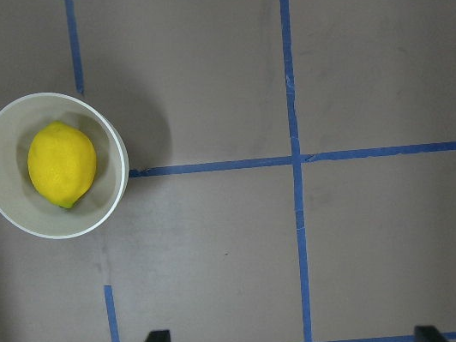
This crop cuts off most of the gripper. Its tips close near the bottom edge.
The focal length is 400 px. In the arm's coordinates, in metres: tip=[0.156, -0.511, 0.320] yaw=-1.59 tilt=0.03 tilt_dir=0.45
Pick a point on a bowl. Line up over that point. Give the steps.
Bowl: pixel (12, 129)
Going straight down, the gripper lands at: (275, 219)
Offset right in the image ≈ -0.282 m
Offset up in the image ≈ 0.110 m
Image right, in the arm's axes = (cos(yaw), sin(yaw)) = (cos(-1.59), sin(-1.59)) = (-0.019, -1.000)
Image up, in the arm's axes = (-sin(yaw), cos(yaw)) = (1.000, -0.019)
Move = offset right × image right + offset up × image up = -0.282 × (-0.019, -1.000) + 0.110 × (1.000, -0.019) = (0.115, 0.280) m
Target = tip + move = (0.156, -0.511) + (0.115, 0.280) = (0.271, -0.231) m
Length of the move = √(0.115² + 0.280²) = 0.303 m
Lined up already (within 0.02 m)? 0.303 ≥ 0.02, so no
